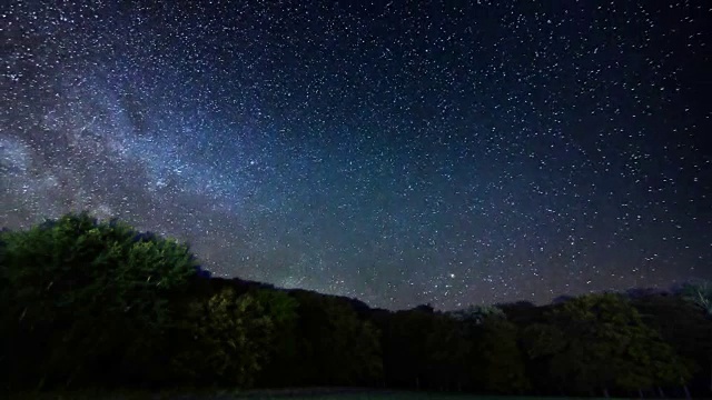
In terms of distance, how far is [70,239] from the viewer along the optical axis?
2178cm

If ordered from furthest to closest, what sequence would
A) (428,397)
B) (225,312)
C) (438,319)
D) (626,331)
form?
1. (438,319)
2. (626,331)
3. (428,397)
4. (225,312)

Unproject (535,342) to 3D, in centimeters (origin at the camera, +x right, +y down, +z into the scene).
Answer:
(1625, 1293, 4225)

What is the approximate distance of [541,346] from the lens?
41.4 meters

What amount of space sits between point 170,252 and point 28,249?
22.3 feet

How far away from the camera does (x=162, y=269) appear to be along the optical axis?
25.0 meters

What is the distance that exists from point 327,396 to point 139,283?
12.1 metres

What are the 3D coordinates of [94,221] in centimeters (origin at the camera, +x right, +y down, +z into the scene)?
(-1298, 107, 2314)

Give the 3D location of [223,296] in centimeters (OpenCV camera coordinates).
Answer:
(-793, 574, 2788)

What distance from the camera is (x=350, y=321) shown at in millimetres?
40219

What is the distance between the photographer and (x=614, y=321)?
1575 inches

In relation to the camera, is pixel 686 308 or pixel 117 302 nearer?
pixel 117 302

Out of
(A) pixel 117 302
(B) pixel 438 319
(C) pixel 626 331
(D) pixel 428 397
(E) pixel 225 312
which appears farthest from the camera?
(B) pixel 438 319

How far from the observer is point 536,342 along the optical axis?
4203 cm

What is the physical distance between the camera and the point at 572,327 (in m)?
40.5

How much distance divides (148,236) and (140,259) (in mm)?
2260

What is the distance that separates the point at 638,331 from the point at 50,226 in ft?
142

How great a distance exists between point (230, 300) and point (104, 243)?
320 inches

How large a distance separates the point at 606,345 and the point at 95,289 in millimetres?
37972

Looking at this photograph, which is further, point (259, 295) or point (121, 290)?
point (259, 295)

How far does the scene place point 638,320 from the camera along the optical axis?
40344mm

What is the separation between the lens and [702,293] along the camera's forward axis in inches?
1882

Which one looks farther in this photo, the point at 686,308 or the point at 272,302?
the point at 686,308
